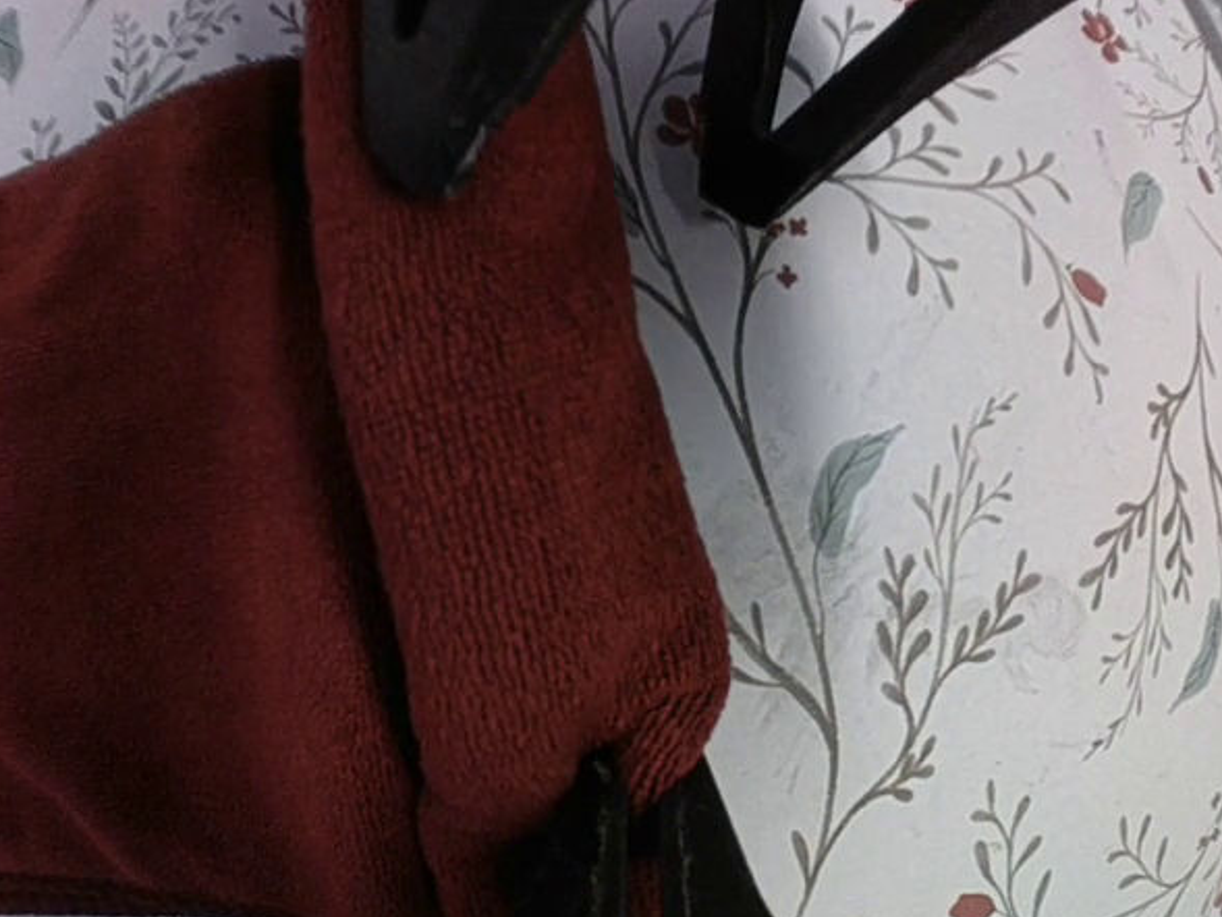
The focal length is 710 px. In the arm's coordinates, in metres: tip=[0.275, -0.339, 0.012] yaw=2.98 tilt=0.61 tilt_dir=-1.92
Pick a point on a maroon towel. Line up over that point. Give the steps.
Maroon towel: pixel (345, 559)
Going straight down, the gripper lands at: (644, 777)
Offset right in the picture ~ -0.041 m
Offset up in the picture ~ 0.031 m
Picture right, in the arm's axes = (cos(yaw), sin(yaw)) = (cos(2.98), sin(2.98)) = (-0.987, 0.161)
Picture up, in the arm's axes = (-sin(yaw), cos(yaw)) = (-0.161, -0.987)
Move = offset right * picture right + offset up * picture up = -0.041 * (-0.987, 0.161) + 0.031 * (-0.161, -0.987) = (0.035, -0.037) m
New position = tip + move = (0.275, -0.339) + (0.035, -0.037) = (0.310, -0.376) m
Distance to move = sqrt(0.035**2 + (-0.037)**2) = 0.051 m
Lined up already (within 0.02 m)? 0.051 >= 0.02, so no
